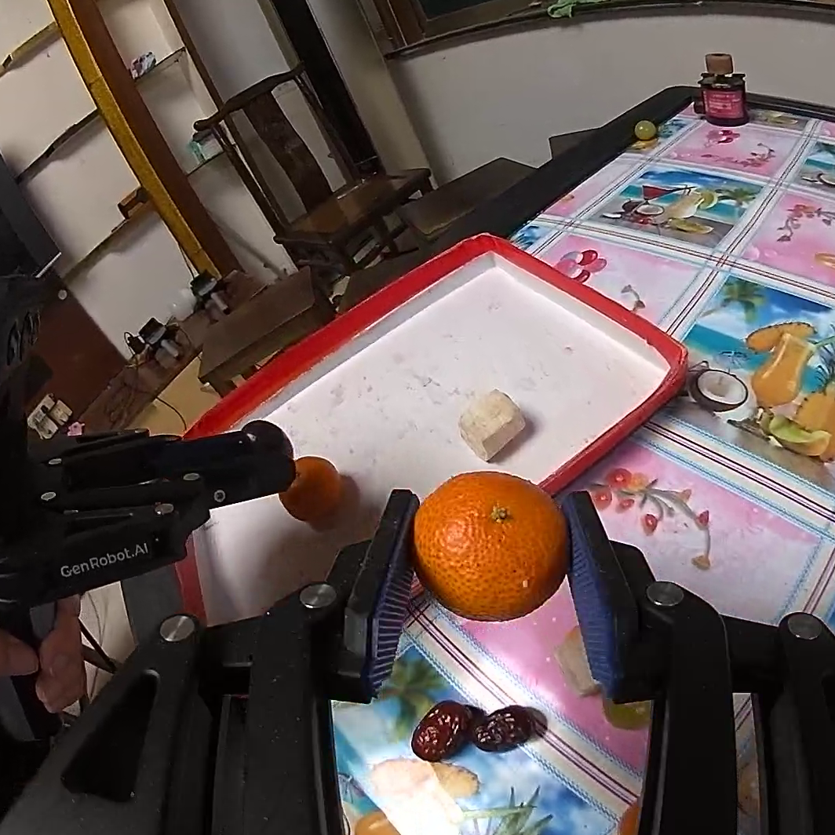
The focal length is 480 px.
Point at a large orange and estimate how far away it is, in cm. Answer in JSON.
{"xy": [489, 535], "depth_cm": 9.9}
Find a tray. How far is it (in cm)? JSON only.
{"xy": [371, 394], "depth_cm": 31.8}
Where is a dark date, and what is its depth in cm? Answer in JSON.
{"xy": [441, 734], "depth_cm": 15.3}
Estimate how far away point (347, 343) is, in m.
0.350
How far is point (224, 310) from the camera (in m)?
1.570
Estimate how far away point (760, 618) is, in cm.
16.0
